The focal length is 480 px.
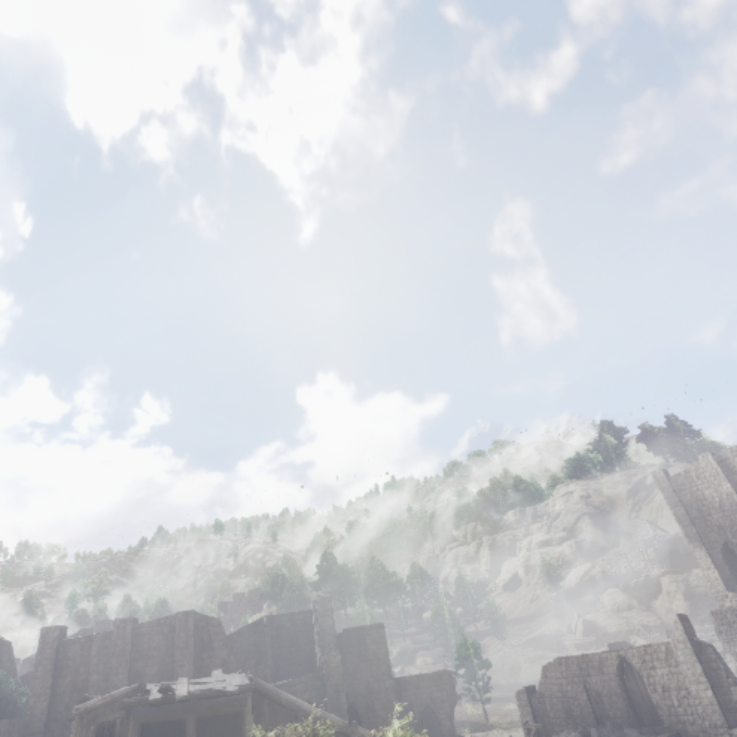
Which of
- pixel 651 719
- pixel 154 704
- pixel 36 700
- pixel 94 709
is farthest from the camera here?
pixel 651 719

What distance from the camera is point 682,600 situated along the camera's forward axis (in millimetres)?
66110

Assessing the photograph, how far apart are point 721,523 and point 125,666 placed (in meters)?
53.8

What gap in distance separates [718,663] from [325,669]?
24528mm

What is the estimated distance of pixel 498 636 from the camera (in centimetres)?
8010

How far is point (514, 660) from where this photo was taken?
238ft

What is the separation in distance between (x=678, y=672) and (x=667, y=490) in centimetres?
2438

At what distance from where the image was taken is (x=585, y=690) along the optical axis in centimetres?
3769

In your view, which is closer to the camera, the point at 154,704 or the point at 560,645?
the point at 154,704

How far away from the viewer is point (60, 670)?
3209 centimetres

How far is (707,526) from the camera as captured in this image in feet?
167

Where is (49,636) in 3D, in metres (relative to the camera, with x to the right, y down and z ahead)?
(-22.43, 18.51, 32.70)

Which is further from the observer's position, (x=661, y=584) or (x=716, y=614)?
(x=661, y=584)

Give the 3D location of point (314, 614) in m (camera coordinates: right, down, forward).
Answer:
(-4.70, 19.78, 39.76)

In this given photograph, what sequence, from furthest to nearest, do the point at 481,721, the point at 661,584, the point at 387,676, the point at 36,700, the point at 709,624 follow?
the point at 661,584 → the point at 709,624 → the point at 481,721 → the point at 387,676 → the point at 36,700

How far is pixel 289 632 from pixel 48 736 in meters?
18.4

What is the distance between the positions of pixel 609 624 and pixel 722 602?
27.7 m

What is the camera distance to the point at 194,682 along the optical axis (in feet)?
70.0

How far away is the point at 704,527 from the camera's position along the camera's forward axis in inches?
2008

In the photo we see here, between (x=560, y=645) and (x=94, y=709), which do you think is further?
(x=560, y=645)

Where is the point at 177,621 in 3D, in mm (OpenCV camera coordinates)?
(-13805, 17800, 33969)

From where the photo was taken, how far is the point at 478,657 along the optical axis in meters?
55.1

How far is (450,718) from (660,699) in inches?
751
